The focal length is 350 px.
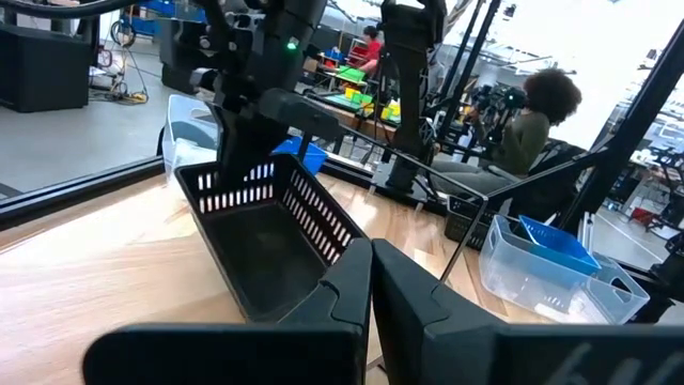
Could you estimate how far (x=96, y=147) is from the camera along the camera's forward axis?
2.602m

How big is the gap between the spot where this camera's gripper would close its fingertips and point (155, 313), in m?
0.209

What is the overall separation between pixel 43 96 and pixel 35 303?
3.571 meters

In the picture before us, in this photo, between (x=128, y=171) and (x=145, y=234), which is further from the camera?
(x=128, y=171)

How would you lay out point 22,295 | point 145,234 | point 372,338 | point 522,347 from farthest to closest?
point 145,234, point 372,338, point 22,295, point 522,347

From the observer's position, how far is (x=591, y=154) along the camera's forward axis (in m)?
0.668

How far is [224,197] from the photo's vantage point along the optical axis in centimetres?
33.3

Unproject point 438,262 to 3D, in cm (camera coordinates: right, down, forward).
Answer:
(15.1, 10.7, 55.2)

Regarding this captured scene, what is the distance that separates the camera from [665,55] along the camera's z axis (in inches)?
23.71

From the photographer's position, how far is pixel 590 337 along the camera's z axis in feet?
0.115

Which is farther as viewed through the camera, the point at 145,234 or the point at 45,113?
the point at 45,113

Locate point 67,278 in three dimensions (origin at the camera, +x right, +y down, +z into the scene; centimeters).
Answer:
(-20.1, 6.1, 24.9)

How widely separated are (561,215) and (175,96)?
2.588 ft

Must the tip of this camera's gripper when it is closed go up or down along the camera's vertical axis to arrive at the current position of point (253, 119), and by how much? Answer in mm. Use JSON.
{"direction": "up", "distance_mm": 85}

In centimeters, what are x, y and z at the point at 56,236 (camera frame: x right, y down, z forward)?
(-28.6, 4.1, 34.0)

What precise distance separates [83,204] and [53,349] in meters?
0.253

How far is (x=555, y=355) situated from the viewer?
0.116ft

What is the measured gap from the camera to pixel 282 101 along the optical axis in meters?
0.265

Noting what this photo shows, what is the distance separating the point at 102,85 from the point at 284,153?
4381 mm

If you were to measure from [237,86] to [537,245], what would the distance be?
52.3cm

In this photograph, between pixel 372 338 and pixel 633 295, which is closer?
pixel 372 338

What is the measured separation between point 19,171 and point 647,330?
2.773 m

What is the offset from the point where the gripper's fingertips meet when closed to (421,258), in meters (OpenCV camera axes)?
(0.112, 0.080, 0.436)

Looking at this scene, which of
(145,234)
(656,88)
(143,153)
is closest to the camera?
(145,234)

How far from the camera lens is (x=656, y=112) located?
0.622m

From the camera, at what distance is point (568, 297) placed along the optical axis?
488 mm

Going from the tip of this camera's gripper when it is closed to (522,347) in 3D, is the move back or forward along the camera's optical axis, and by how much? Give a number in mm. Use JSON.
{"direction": "back", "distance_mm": 75}
